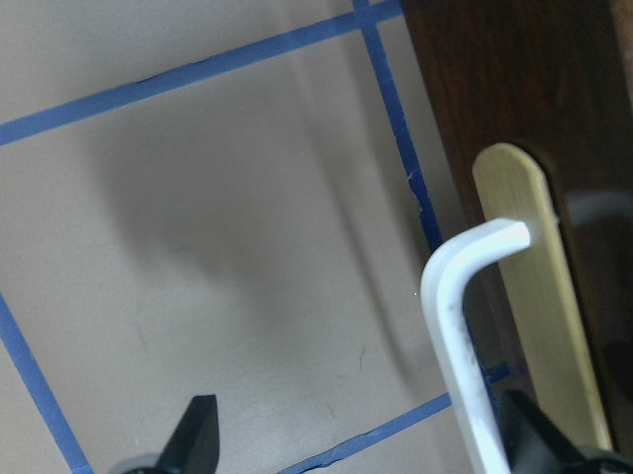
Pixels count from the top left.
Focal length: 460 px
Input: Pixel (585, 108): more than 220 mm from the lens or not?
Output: No
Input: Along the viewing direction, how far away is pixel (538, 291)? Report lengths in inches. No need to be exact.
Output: Around 6 in.
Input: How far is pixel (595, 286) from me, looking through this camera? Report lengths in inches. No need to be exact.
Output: The camera is 5 in from pixel (595, 286).
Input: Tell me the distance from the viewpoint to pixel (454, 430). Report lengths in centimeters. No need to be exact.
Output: Somewhere near 31 cm.
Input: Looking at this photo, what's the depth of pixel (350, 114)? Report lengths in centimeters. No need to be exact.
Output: About 27 cm.
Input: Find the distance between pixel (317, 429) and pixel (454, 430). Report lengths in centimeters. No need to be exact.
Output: Around 9 cm.
